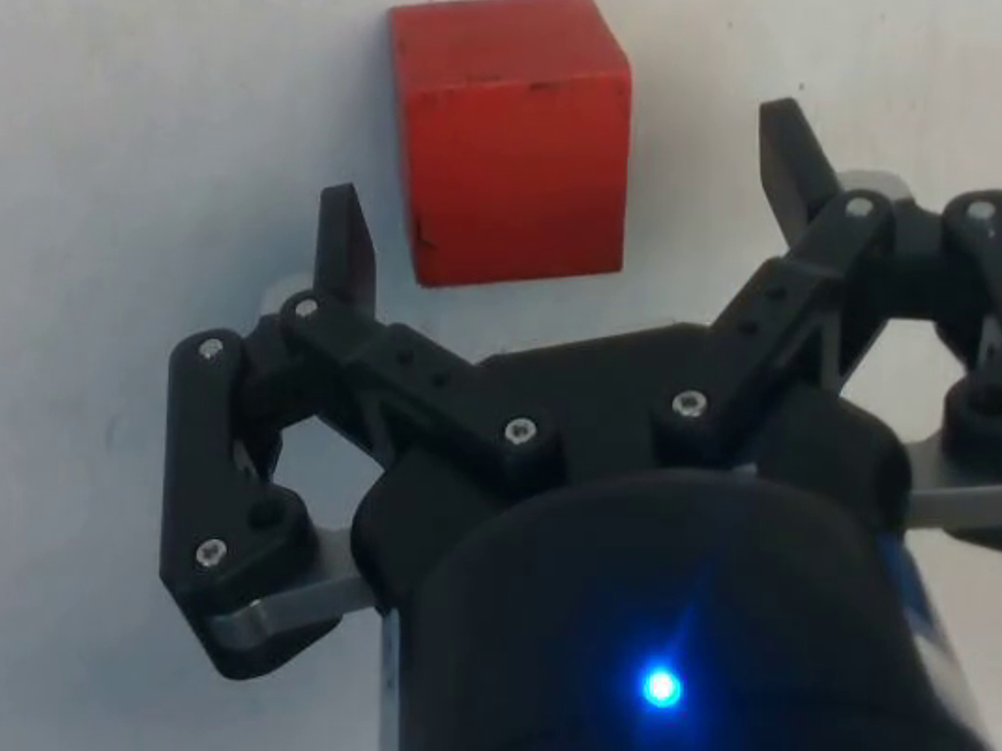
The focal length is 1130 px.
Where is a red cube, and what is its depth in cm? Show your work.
Pixel: (515, 87)
Opposite edges: (402, 147), (630, 128)
Size in pixels = √((630 - 402)² + (147 - 128)²) = 229 px
Real size ≈ 4.8 cm
Depth = focal length × real size / size in pixels = 1130 × 4.8 / 229 = 23.7 cm
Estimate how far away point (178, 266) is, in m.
0.308
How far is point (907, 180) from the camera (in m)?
0.312
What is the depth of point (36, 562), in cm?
36.5
